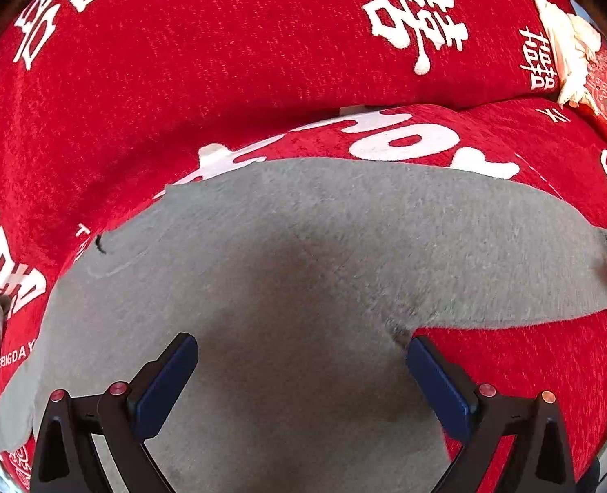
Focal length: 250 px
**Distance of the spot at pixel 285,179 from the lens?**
Roughly 20.8 centimeters.

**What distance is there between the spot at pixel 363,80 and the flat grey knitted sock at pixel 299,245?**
About 22.0 centimeters, straight-line.

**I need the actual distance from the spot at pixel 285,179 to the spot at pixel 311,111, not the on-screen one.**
It comes to 12.4 centimeters.

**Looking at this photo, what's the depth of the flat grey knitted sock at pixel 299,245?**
16.5 centimeters or so.

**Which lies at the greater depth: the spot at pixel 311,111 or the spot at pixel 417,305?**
It's the spot at pixel 311,111.

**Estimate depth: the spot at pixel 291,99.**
That's 23.8 centimeters.

